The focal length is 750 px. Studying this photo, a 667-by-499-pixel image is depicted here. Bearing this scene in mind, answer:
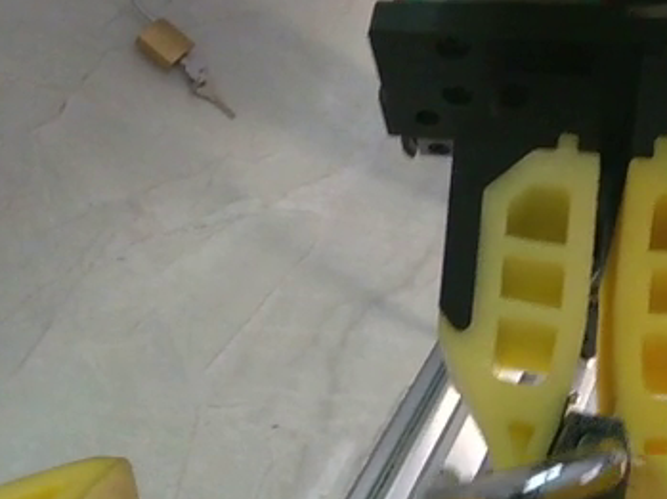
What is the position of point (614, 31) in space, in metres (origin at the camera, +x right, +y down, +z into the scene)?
(0.051, -0.039, 0.131)

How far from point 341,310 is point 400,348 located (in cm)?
4.1

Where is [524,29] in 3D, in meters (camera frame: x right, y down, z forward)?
(0.035, -0.041, 0.135)

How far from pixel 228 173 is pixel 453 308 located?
11.81 inches

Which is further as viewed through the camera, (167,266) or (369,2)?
(369,2)

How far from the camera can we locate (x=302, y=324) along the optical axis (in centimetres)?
40.1

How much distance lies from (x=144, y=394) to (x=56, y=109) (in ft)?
0.49

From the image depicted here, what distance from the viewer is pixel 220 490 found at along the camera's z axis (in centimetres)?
34.8

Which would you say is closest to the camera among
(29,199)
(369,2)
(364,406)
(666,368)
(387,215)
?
(666,368)

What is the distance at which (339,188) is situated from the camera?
449 mm

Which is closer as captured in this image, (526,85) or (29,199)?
(526,85)

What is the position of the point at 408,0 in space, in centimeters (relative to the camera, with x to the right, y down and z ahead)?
(1.4, -4.8, 14.2)

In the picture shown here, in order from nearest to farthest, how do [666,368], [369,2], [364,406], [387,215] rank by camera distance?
[666,368] < [364,406] < [387,215] < [369,2]

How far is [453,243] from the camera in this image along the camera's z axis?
0.436 ft

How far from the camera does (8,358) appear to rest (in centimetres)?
32.8

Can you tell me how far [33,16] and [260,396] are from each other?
232mm

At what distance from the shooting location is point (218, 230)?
1.312 feet

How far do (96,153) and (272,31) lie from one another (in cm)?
15.1

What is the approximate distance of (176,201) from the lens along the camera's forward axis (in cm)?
39.4

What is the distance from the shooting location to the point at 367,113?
485 millimetres

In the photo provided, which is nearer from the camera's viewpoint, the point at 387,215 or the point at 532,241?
the point at 532,241

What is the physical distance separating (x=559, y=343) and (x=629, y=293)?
1.5 cm

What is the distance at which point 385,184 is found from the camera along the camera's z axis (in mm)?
468
